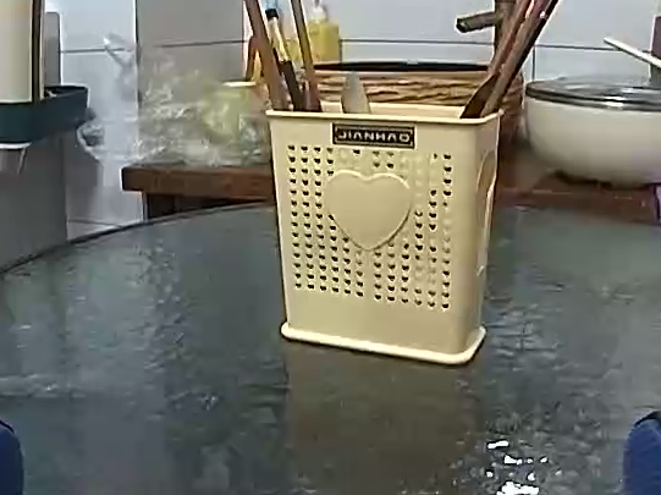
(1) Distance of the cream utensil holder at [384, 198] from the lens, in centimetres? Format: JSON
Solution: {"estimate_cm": 46.1}
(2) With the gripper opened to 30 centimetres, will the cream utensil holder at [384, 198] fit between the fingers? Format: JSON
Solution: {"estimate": true}
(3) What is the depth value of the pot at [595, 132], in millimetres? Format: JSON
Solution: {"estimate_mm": 937}
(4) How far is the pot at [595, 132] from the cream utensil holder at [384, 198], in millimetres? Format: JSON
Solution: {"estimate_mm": 582}
